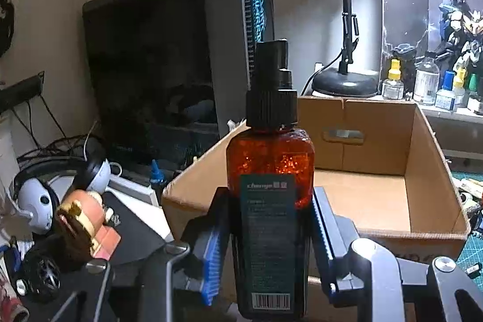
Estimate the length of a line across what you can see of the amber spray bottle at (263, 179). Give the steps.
Physical size ≈ 3.3 cm
Edge pixels: (227, 180), (312, 178)
Size in pixels = sqrt((312 - 227)^2 + (180 - 178)^2) = 85 px
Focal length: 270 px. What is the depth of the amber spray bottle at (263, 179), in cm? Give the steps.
Depth = focal length * physical size / size in pixels = 270 * 3.3 / 85 = 10.5 cm
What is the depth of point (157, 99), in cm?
59.0
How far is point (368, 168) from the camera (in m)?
0.507
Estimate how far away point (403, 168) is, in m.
0.478
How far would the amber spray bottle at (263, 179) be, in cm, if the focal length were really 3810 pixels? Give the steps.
Depth = focal length * physical size / size in pixels = 3810 * 3.3 / 85 = 147.9 cm
